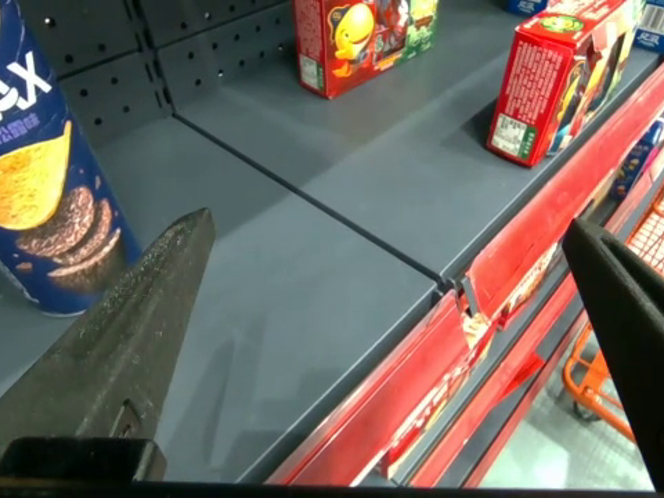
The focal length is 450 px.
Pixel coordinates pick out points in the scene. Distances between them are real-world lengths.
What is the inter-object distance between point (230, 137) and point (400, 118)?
0.131 metres

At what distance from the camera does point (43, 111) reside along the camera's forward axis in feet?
0.586

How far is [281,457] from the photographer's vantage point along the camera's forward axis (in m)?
0.181

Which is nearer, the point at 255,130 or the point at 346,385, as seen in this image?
the point at 346,385

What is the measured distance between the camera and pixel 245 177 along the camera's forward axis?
1.015 ft

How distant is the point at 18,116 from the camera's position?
172 mm

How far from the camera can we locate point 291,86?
391 millimetres

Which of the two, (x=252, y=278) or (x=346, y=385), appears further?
(x=252, y=278)

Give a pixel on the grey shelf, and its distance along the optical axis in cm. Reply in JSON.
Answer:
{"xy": [324, 277], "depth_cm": 24.7}

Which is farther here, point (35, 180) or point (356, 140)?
point (356, 140)

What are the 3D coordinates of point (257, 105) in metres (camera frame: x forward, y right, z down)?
(0.372, -0.060, -0.116)

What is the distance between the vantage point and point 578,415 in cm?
102.9

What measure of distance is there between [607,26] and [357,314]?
226 mm

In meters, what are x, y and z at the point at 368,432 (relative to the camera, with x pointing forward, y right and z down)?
(0.210, 0.017, 0.086)

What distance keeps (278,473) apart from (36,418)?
125 millimetres

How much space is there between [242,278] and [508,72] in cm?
20.5

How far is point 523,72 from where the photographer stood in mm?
269

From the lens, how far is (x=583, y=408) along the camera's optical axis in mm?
1042
